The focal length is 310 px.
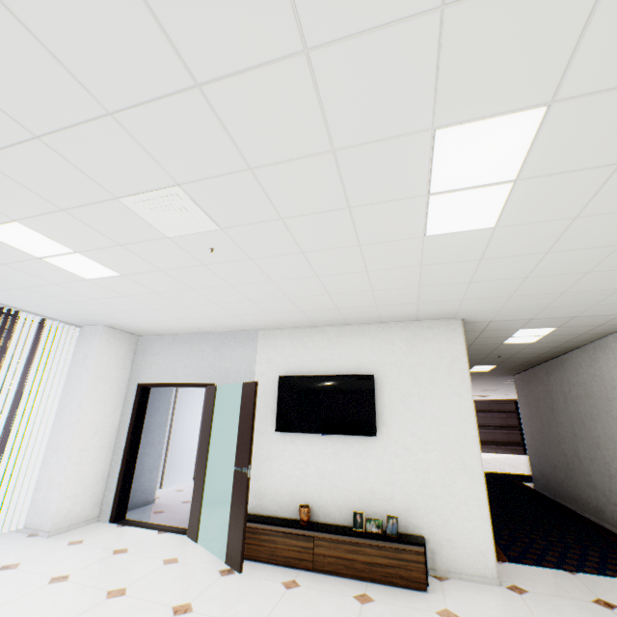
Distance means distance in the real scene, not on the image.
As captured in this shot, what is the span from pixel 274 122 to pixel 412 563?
4.16m

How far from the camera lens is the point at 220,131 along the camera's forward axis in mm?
1578

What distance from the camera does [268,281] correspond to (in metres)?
3.33

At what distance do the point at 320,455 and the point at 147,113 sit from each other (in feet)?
13.7

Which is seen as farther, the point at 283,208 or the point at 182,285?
the point at 182,285

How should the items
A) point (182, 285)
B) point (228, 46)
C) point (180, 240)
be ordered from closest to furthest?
1. point (228, 46)
2. point (180, 240)
3. point (182, 285)

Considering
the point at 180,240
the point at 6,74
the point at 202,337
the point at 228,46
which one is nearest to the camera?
the point at 228,46

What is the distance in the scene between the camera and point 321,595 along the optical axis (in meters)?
3.02

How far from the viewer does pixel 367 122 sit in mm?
1508

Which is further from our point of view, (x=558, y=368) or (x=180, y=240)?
(x=558, y=368)

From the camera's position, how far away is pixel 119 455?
517 cm

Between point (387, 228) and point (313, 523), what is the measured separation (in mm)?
3723

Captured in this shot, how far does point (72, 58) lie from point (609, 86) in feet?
7.39

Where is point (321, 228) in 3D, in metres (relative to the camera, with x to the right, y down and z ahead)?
(0.10, -0.61, 2.37)

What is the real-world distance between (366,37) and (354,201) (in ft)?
3.08

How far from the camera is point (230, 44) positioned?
1207 millimetres

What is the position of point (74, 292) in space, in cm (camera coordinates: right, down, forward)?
(-288, -20, 380)

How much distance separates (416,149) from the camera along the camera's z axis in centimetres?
165

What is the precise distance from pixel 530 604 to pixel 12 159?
5494mm

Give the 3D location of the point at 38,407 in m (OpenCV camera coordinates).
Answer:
(-4.39, 1.60, 5.01)

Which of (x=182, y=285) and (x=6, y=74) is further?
(x=182, y=285)

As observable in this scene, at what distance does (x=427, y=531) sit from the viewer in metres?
3.63

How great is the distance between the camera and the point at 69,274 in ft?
10.8
